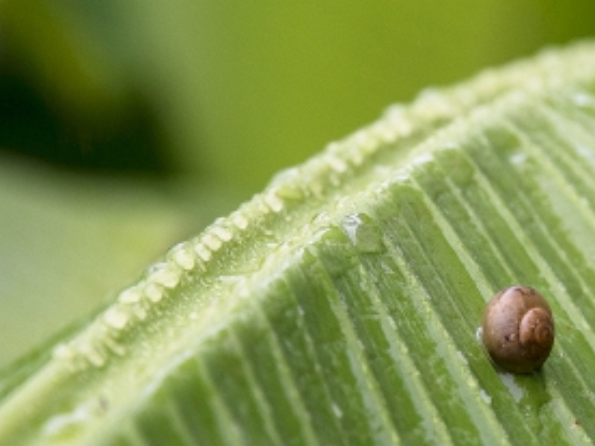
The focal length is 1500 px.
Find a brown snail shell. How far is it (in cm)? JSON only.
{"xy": [518, 330], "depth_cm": 24.2}
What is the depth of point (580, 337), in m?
0.264
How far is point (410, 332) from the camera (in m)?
0.246
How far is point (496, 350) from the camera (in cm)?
24.4
